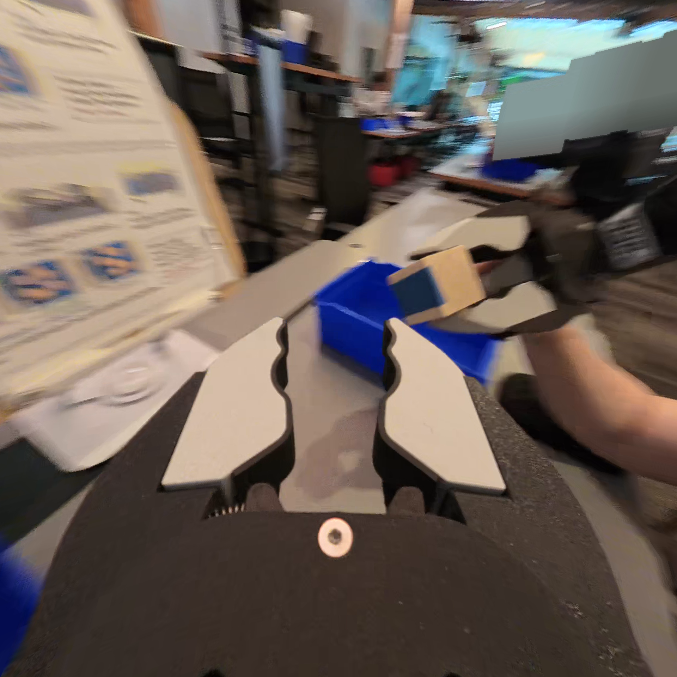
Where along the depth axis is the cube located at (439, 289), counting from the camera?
Approx. 174 mm
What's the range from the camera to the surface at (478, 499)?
Approx. 60 mm
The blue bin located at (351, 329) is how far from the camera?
Approx. 458 mm
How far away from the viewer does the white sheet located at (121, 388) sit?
Approx. 394 mm
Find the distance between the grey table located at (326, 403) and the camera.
Approx. 429 mm
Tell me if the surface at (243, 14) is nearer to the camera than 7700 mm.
Yep
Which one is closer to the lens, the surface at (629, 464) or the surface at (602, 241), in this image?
The surface at (602, 241)
